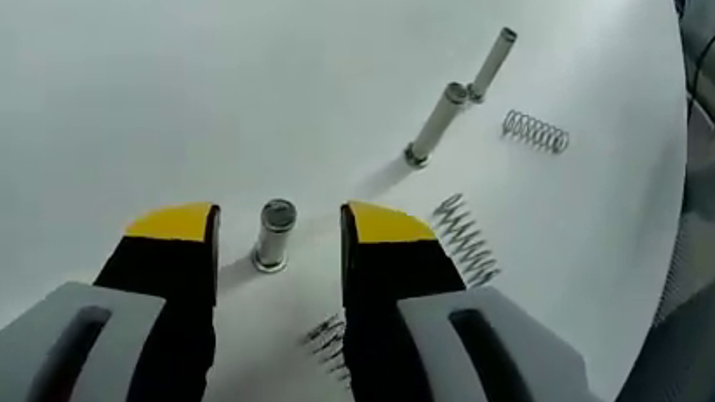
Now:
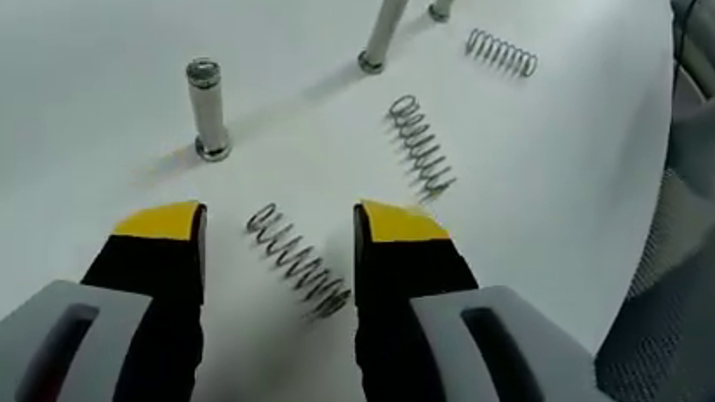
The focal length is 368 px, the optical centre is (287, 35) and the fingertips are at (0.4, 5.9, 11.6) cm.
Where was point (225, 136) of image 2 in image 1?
[282, 251]
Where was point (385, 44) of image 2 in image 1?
[434, 141]
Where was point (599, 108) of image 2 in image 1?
[624, 173]
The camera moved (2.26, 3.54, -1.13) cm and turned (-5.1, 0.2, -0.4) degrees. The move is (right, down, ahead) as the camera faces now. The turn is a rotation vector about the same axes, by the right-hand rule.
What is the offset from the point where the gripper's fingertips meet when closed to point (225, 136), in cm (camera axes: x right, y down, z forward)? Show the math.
Match in image 1: (282, 251)
Lens distortion: too large to triangulate
Estimated depth ≈ 15.3 cm
Right of the camera ≈ -2.7 cm
Down from the camera ≈ 4.4 cm
Offset = (right, down, depth) − fingertips = (-2.7, 4.4, 15.3) − (0.4, 5.9, 11.6) = (-3.1, -1.5, 3.7) cm
Between the fingers? no
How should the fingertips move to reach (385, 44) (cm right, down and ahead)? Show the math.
Match in image 1: (434, 141)
Lens distortion: too large to triangulate
Estimated depth ≈ 19.0 cm
Right of the camera = (x − centre x) × depth ÷ focal length = (385 − 287) × 19.0 ÷ 368 = 5.1 cm
Down from the camera = (y − centre y) × depth ÷ focal length = (44 − 35) × 19.0 ÷ 368 = 0.5 cm
Offset = (right, down, depth) − fingertips = (5.1, 0.5, 19.0) − (0.4, 5.9, 11.6) = (4.7, -5.4, 7.4) cm
Between the fingers? no
